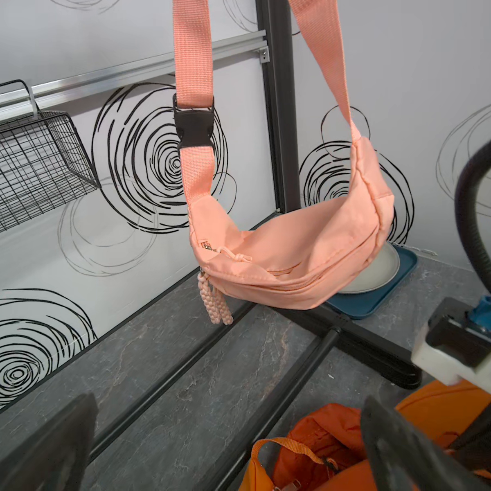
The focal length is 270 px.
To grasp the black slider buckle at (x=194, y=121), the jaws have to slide left.
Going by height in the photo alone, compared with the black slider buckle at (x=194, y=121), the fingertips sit lower.
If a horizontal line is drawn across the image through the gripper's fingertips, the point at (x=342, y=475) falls below it.
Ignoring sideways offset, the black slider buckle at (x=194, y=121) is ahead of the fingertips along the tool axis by 275mm.
